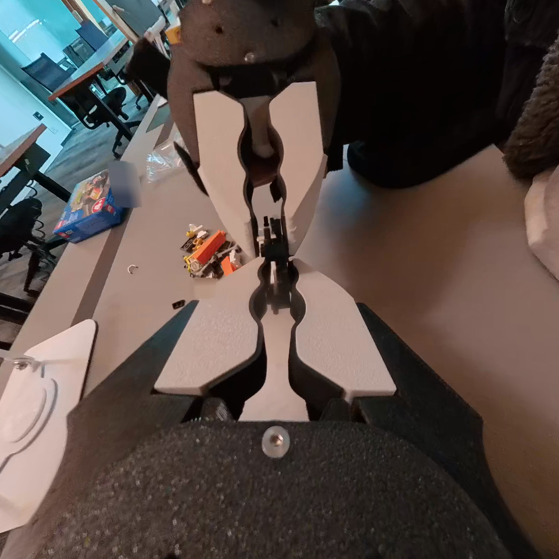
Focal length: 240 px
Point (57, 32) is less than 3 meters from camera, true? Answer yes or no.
no
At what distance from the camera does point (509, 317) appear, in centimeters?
Estimated at 17.3 centimeters.
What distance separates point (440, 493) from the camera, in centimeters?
Maybe 4.3 centimeters.
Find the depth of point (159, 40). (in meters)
It's about 0.825 meters away.
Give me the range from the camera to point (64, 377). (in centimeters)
Estimated at 31.8 centimeters.
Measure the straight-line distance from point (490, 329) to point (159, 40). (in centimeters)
About 123.5 centimeters.
